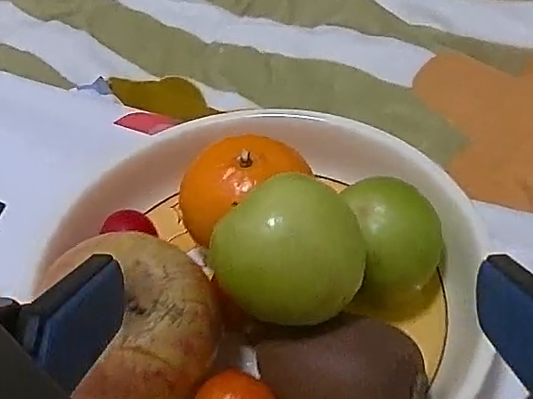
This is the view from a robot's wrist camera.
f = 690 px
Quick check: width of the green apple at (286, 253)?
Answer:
2.1 in
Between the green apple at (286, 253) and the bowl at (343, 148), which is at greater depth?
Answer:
The bowl
